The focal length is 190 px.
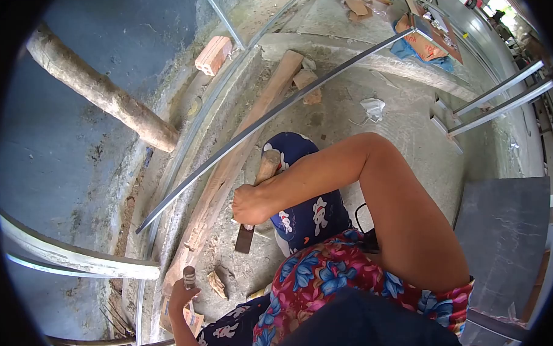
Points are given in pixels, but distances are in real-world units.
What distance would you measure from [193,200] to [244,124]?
34.5cm

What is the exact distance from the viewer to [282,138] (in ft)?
1.108

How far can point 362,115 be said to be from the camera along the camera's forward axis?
0.715 metres

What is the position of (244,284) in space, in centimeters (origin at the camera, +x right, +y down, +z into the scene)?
(-12.8, 42.4, 62.5)

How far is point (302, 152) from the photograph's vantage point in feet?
1.070

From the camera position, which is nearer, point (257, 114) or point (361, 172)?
point (361, 172)

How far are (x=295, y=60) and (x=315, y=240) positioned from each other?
25.65 inches

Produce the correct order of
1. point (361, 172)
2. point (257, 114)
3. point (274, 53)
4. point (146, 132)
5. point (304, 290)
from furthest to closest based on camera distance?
1. point (274, 53)
2. point (257, 114)
3. point (146, 132)
4. point (361, 172)
5. point (304, 290)

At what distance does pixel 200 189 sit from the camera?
27.47 inches

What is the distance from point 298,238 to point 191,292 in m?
0.322

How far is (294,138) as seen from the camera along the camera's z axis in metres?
0.337

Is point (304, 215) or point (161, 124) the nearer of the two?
point (304, 215)

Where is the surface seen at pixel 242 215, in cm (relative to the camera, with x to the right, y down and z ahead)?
(-6.0, 7.4, 32.2)

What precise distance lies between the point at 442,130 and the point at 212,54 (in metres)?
1.140

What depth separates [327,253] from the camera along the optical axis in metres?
0.265

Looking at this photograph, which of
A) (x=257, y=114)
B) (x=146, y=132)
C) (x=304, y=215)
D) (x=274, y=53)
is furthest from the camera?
(x=274, y=53)

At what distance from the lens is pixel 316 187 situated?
28.5 cm

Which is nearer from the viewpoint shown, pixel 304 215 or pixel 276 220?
pixel 304 215

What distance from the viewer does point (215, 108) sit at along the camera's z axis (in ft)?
2.003

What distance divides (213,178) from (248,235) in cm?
27.9

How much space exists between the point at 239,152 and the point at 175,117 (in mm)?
300

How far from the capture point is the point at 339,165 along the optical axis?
280 mm

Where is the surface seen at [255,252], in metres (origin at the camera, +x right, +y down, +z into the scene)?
(-0.081, 0.292, 0.653)
